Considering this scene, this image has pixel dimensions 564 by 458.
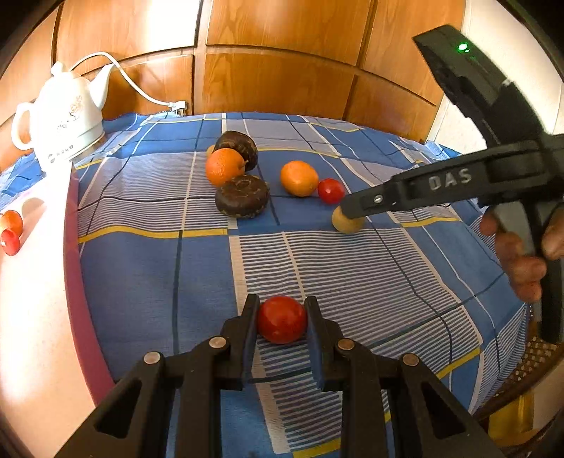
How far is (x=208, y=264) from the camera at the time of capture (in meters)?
0.137

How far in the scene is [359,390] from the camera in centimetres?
5.1

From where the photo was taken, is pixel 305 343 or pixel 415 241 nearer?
pixel 305 343

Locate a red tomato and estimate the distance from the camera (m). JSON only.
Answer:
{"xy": [282, 318], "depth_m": 0.101}

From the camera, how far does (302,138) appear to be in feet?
1.096

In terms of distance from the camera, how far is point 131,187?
0.179m

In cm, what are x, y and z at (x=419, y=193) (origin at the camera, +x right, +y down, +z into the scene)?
(6.3, -2.3, 8.1)

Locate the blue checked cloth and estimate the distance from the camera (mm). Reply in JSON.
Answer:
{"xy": [352, 268], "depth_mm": 157}

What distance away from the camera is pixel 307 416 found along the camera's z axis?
3.21 inches

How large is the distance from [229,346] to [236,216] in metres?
0.111

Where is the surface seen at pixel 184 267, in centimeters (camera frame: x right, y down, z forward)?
(-6.2, 1.4, 13.1)

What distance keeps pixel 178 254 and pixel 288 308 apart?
8.4 centimetres

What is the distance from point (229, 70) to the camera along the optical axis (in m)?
0.344

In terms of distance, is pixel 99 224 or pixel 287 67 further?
pixel 287 67

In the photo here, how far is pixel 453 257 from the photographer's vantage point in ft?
0.616

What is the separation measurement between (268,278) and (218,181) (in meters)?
0.103

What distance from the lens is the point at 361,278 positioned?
151 mm

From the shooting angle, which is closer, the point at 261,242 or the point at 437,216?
the point at 261,242

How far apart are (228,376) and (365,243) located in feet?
0.509
